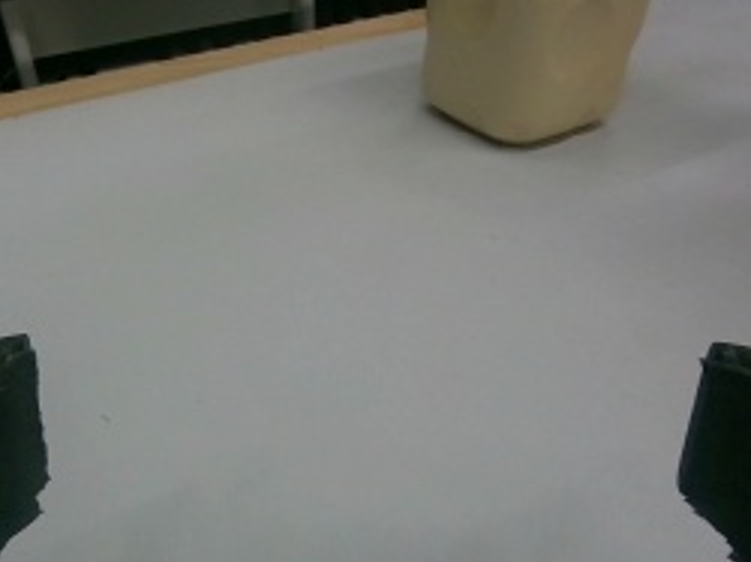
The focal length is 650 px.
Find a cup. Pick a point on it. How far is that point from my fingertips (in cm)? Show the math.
Where the fingertips would meet: pixel (355, 383), depth: about 11.4 cm
Cup: pixel (533, 49), depth: about 28.6 cm
Ahead = object depth - fingertip depth = 28.6 - 11.4 = 17.2 cm
Right of the fingertips: about 9.3 cm
Down from the fingertips: about -13.6 cm
Straight-line distance = sqrt(ahead^2 + right^2 + down^2) = sqrt(17.2^2 + 9.3^2 + (-13.6)^2) = 23.8 cm
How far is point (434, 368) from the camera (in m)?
0.208
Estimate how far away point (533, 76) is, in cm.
29.3
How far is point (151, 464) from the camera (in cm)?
18.2
